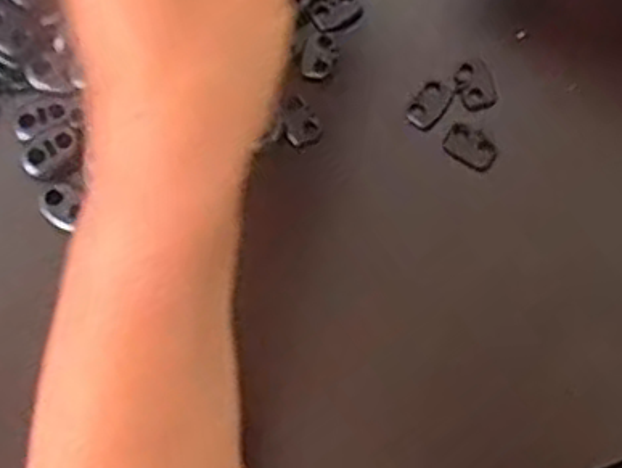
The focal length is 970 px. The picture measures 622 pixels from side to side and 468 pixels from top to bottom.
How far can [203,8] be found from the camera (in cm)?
25.8

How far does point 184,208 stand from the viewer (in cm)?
25.7

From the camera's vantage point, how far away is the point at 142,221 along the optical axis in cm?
25.3

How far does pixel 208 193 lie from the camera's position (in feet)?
0.858

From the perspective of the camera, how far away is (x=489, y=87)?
1.134 feet

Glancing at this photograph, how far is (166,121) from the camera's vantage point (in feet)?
0.836

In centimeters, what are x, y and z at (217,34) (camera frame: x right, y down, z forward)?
(-2.4, -5.3, 26.0)

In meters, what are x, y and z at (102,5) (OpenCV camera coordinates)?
(-0.054, -0.060, 0.261)

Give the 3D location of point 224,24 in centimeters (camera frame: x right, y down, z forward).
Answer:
(-2.3, -5.6, 26.1)

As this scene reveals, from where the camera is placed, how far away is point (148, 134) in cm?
25.5

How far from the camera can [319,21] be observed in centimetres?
35.8

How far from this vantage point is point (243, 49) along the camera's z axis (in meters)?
0.265
